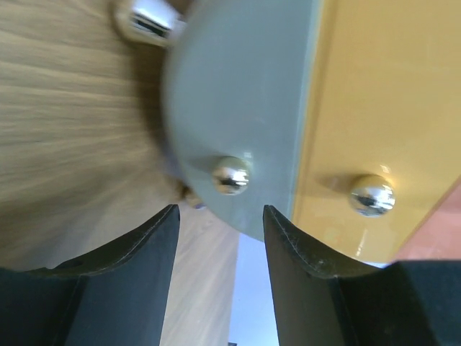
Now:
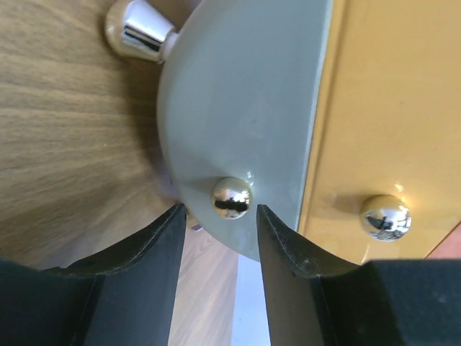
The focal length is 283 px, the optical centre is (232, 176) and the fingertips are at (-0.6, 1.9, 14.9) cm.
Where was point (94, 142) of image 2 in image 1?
[102, 121]
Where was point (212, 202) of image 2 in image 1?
[214, 180]
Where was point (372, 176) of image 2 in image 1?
[361, 157]
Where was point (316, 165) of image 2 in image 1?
[309, 147]
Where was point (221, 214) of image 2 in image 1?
[222, 191]
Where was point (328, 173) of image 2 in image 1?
[319, 154]
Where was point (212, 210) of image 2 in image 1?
[213, 187]
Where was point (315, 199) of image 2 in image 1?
[308, 178]
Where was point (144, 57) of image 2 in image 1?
[150, 42]
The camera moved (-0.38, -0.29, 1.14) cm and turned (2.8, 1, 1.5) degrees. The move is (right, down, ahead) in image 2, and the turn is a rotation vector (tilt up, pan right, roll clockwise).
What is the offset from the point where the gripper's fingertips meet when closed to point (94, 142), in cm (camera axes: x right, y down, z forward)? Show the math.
Same point in image 1: (102, 121)
Lens distortion: small
With the camera's turn undone = (102, 121) rotated by (-2.8, -1, -1.5) degrees = (96, 138)
Disparity in y = 138 − 142 = -4 px, too small to triangulate
Estimated depth ≈ 12.9 cm
Right of the camera = (x − centre x) × depth ÷ focal length = (94 − 232) × 12.9 ÷ 283 = -6.3 cm
Down from the camera = (y − centre y) × depth ÷ focal length = (142 − 176) × 12.9 ÷ 283 = -1.5 cm
From the fingertips = (right, down, depth) − fingertips = (-6.3, -1.5, 12.9) − (-0.6, 1.9, 14.9) = (-5.7, -3.4, -2.0) cm
Is that point where the fingertips would close? no
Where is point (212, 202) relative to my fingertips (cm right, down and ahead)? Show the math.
Same point in image 1: (214, 180)
Lens distortion: small
With the camera's turn undone = (214, 180) rotated by (-2.8, -1, -1.5) degrees = (209, 194)
Disparity in y = 194 − 202 = -8 px, too small to triangulate
Estimated depth ≈ 15.6 cm
Right of the camera = (x − centre x) × depth ÷ focal length = (212 − 232) × 15.6 ÷ 283 = -1.1 cm
Down from the camera = (y − centre y) × depth ÷ focal length = (202 − 176) × 15.6 ÷ 283 = 1.4 cm
From the fingertips = (right, down, depth) − fingertips = (-1.1, 1.4, 15.6) − (-0.6, 1.9, 14.9) = (-0.5, -0.5, 0.7) cm
Is that point where the fingertips would close? maybe
